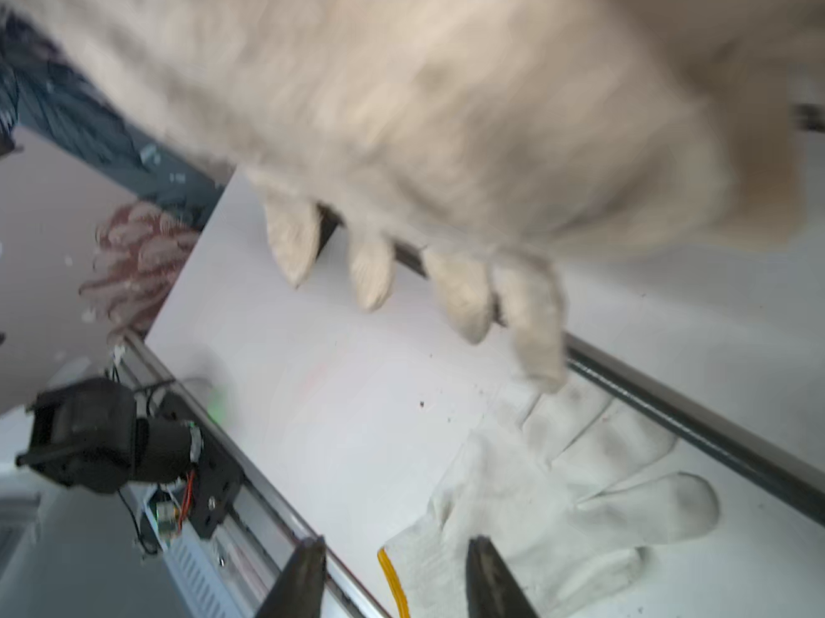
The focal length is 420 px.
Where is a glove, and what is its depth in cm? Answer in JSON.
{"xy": [526, 488], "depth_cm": 27.2}
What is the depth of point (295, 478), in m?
0.391
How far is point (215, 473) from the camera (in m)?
0.445
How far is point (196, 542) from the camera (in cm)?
43.5
